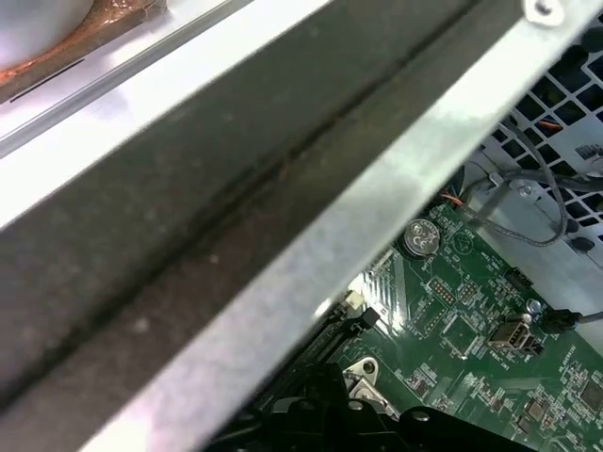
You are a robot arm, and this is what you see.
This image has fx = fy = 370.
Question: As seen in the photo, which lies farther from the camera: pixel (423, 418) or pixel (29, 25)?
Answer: Pixel (29, 25).

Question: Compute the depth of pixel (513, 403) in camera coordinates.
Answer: Approximately 7.2 in.

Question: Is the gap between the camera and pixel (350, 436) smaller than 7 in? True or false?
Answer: True.

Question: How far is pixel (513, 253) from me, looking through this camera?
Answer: Approximately 8.5 in.

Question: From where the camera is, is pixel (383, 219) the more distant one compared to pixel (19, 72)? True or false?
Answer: False.

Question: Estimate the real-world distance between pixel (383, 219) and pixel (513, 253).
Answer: Approximately 8.7 in.

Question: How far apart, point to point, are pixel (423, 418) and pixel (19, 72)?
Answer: Approximately 9.5 in.

